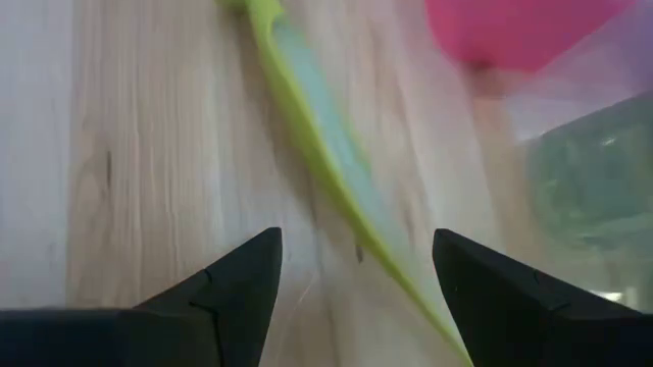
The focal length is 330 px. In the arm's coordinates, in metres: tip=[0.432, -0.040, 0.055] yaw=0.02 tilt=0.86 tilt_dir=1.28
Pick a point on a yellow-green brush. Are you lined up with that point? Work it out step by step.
Yellow-green brush: pixel (316, 133)
Spot straight below the gripper: (342, 251)
Error right in the picture: about -0.015 m
Error up in the picture: about 0.040 m
Picture right, in the arm's axes = (cos(yaw), sin(yaw)) = (cos(0.02), sin(0.02)) = (1.000, 0.020)
Picture up, in the arm's axes = (-sin(yaw), cos(yaw)) = (-0.020, 1.000)
Move = error right * picture right + error up * picture up = -0.015 * (1.000, 0.020) + 0.040 * (-0.020, 1.000) = (-0.016, 0.040) m
Target = tip + move = (0.432, -0.040) + (-0.016, 0.040) = (0.416, 0.000) m
Distance to move = sqrt((-0.016)^2 + 0.040^2) = 0.043 m
Lined up (within 0.02 m)? 0.043 >= 0.02, so no
